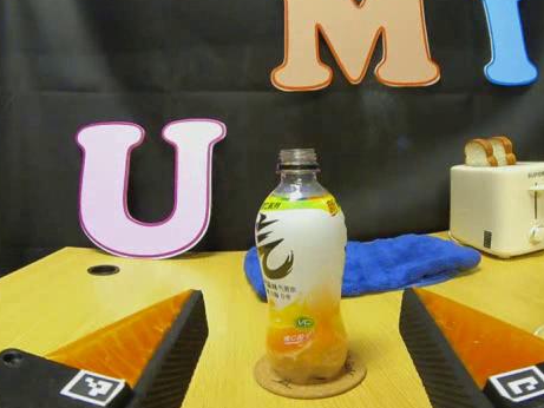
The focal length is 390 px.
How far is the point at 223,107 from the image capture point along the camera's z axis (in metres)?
0.643

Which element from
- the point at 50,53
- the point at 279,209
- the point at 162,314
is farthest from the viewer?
the point at 50,53

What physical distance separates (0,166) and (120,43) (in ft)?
1.240

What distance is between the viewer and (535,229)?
1.495 feet

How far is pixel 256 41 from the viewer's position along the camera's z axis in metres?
0.614

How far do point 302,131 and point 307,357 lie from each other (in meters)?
0.484

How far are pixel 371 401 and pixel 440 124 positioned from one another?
611 mm

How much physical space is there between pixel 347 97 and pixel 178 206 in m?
0.382

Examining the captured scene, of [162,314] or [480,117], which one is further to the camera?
[480,117]

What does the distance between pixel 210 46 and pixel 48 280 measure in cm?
53.5

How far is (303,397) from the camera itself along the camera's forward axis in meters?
0.255

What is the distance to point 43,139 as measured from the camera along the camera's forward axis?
0.646m

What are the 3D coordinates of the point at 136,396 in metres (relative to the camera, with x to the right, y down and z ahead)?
(-0.036, 0.060, 0.084)

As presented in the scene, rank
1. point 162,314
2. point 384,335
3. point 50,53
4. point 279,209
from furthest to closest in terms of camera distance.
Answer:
1. point 50,53
2. point 384,335
3. point 279,209
4. point 162,314

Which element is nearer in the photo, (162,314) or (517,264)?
(162,314)

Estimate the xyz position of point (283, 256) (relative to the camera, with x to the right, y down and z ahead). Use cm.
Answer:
(0.7, 3.7, 23.2)

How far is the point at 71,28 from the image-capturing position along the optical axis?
0.596 meters

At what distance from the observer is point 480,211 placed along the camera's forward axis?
20.72 inches

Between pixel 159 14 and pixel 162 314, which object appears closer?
pixel 162 314

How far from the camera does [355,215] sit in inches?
27.39

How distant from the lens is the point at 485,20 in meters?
0.635

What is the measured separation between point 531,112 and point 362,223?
0.498m

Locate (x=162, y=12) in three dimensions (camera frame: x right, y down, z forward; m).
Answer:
(-0.217, -0.397, 0.601)
